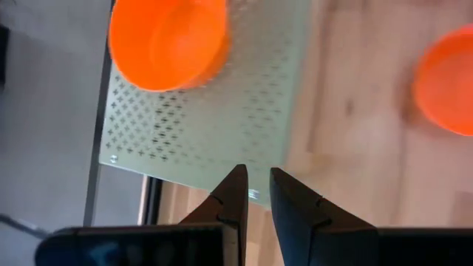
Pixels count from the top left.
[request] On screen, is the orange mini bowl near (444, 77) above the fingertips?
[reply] Yes
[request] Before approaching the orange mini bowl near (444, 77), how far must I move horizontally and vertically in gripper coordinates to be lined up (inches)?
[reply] Right by 9.4 in / up by 0.9 in
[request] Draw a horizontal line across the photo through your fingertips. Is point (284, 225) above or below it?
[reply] Below
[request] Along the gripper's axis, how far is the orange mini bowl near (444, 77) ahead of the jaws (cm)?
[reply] About 19.9 cm
